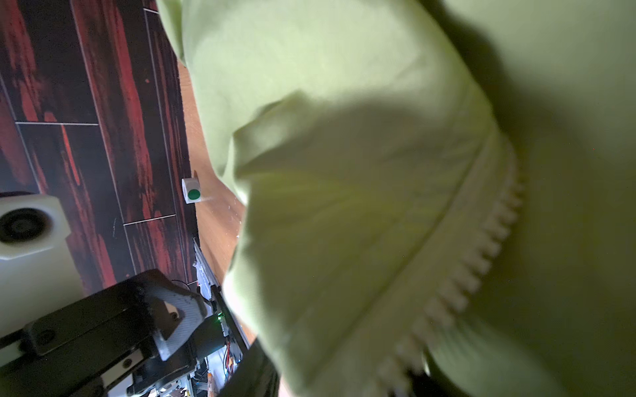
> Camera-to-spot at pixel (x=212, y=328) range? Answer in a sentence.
Relative to the camera, the spot at pixel (x=212, y=328) sits at a depth of 0.090 metres.
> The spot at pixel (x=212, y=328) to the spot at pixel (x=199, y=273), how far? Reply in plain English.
Straight-line distance, the spot at pixel (x=212, y=328) to the spot at pixel (x=199, y=273): 0.698 metres.
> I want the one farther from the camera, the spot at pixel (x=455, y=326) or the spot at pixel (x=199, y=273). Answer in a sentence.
Between the spot at pixel (x=455, y=326) and the spot at pixel (x=199, y=273), the greater distance from the camera belongs to the spot at pixel (x=199, y=273).
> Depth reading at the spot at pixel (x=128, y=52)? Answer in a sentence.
The estimated depth of the spot at pixel (x=128, y=52) from the camera is 0.490 metres.
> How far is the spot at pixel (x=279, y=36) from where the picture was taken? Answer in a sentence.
From the look of it, the spot at pixel (x=279, y=36) is 0.073 metres from the camera.
